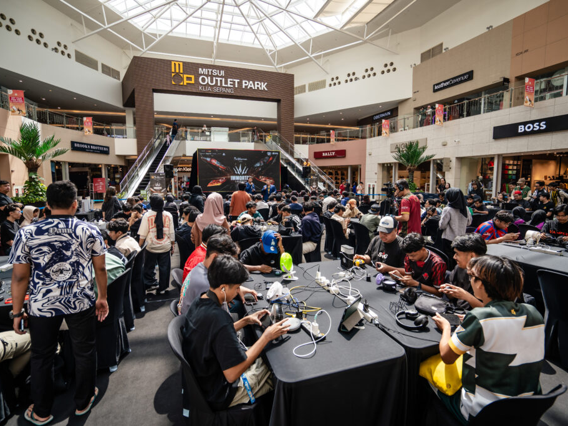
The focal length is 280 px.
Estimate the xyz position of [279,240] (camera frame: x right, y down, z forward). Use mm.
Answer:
(-54, 342, 3551)

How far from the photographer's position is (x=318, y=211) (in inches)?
321

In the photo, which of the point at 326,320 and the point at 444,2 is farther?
the point at 444,2

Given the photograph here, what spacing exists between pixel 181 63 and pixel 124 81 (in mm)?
5266

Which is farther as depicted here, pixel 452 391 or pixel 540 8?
pixel 540 8

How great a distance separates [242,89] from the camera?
20.9 meters

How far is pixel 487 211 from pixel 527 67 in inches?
404

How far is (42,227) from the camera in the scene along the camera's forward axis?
2135 mm

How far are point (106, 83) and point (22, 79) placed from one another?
5.68 metres

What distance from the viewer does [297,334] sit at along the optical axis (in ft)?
6.84

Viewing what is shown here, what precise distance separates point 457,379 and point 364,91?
2335 cm

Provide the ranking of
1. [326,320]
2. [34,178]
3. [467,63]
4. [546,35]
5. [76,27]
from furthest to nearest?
[76,27], [467,63], [546,35], [34,178], [326,320]

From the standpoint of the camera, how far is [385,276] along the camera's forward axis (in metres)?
3.16

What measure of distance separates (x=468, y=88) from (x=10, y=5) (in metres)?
24.4

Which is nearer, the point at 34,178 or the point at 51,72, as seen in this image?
the point at 34,178

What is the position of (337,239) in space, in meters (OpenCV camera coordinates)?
(1.24, 0.62, 6.60)

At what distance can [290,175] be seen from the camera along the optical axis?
18.3 metres

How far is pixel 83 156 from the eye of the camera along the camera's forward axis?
19.1m

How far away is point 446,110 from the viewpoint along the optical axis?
15.8 metres

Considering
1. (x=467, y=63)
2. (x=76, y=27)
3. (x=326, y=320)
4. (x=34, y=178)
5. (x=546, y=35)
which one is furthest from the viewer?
(x=76, y=27)

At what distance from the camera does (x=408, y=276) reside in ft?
9.95

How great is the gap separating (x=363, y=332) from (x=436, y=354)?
49 centimetres

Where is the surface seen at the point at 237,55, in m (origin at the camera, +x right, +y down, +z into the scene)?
(-4.23, -14.30, 25.84)
